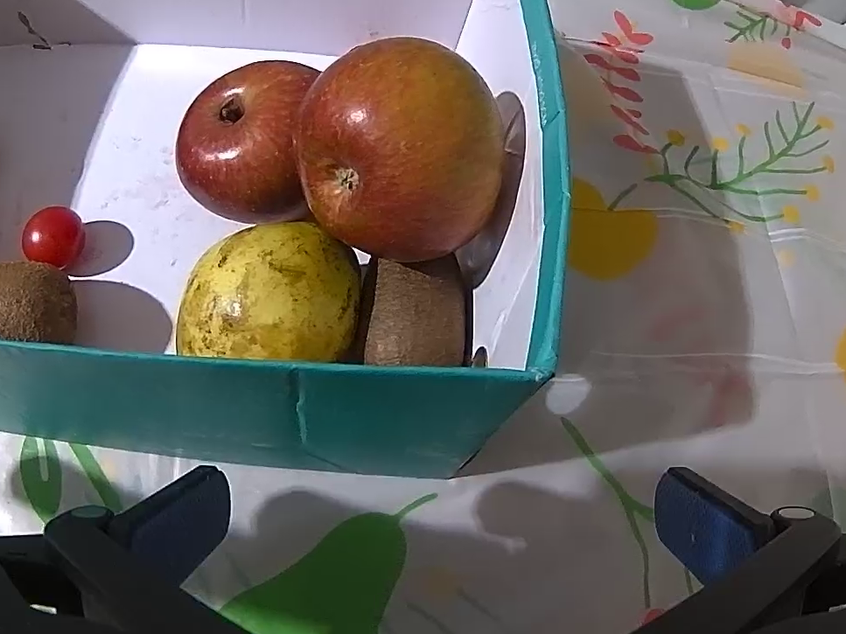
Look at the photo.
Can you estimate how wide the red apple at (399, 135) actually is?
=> 6.1 centimeters
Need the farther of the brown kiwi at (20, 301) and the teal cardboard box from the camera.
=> The teal cardboard box
